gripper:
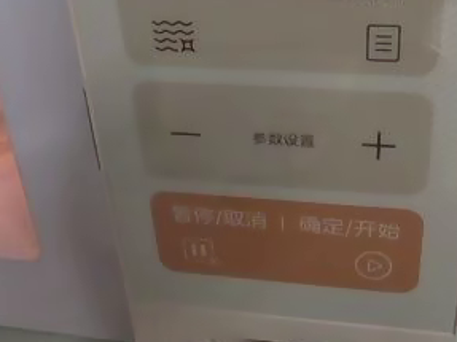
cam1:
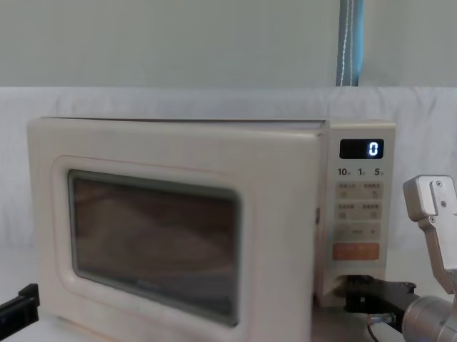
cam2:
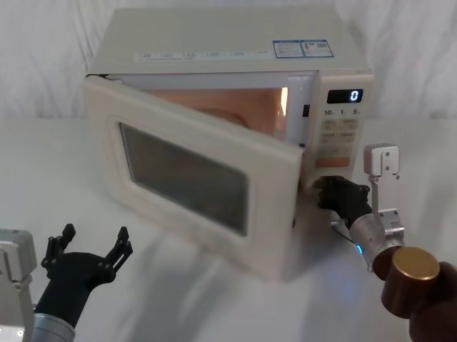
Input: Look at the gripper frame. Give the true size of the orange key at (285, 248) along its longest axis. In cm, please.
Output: At its longest, the orange key at (285, 248) measures roughly 5.9 cm.
